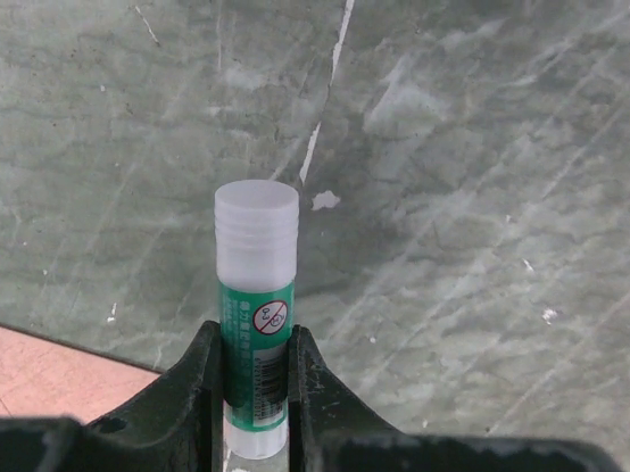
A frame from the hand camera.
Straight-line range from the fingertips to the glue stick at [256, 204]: 5cm.
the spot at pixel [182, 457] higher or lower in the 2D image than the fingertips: Lower.
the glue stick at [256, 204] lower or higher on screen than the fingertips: Higher.
